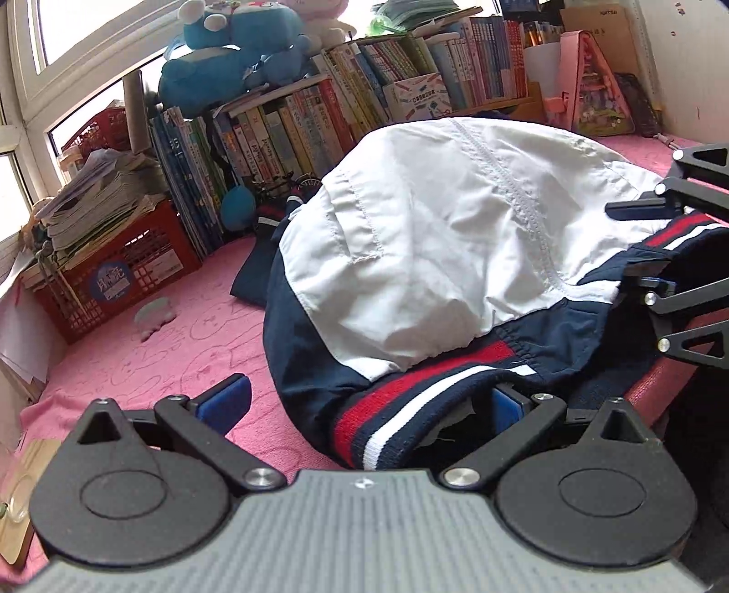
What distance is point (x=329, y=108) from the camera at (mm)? Looks like 568 millimeters.
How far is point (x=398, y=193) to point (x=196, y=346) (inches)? It's about 9.9 inches.
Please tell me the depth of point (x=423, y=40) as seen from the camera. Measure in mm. Close to 579 millimeters.
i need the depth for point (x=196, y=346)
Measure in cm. About 31.3 centimeters.
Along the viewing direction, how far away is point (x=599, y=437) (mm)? About 63 millimeters from the camera.
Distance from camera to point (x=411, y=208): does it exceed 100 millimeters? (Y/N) Y.
